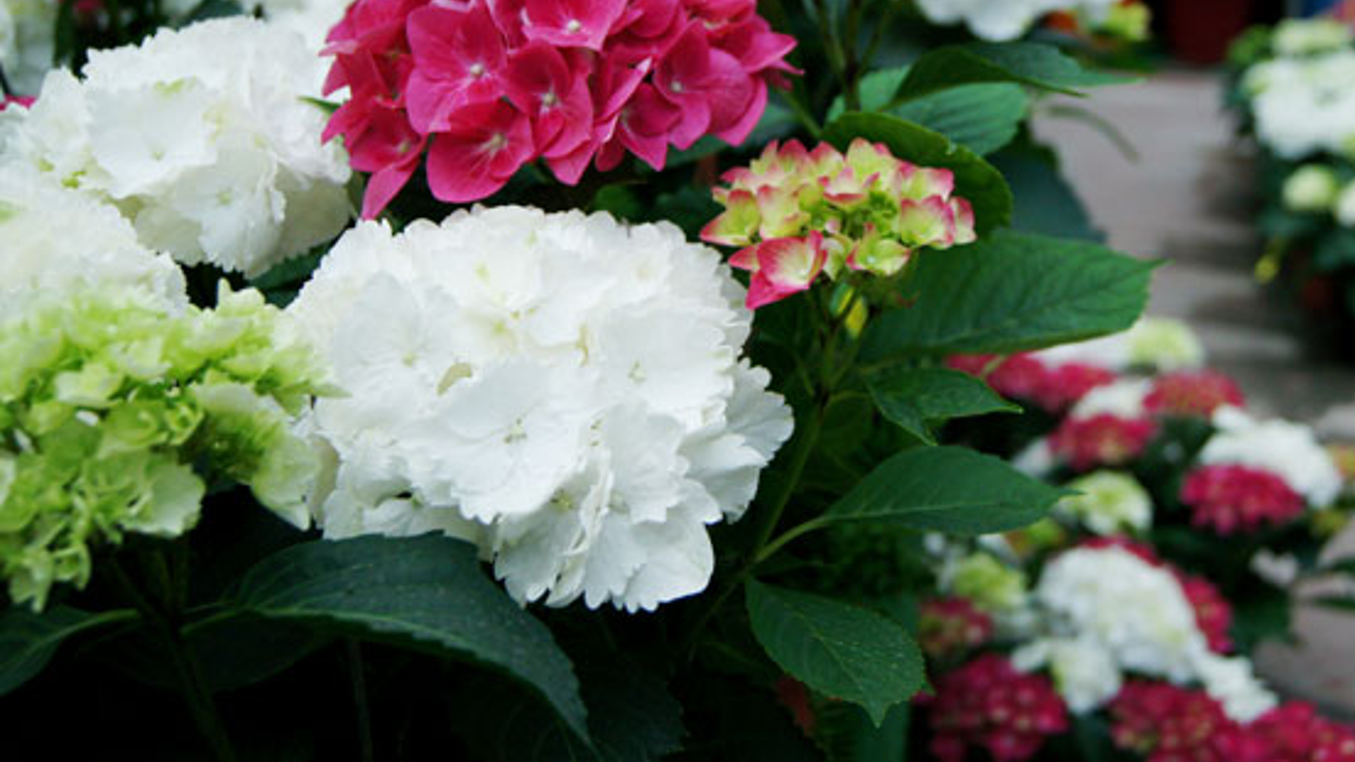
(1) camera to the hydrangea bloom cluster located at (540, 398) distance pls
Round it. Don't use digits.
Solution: Eighty-three centimetres
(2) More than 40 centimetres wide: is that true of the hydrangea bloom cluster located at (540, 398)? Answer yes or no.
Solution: No
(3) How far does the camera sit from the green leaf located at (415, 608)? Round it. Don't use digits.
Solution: Seventy-eight centimetres
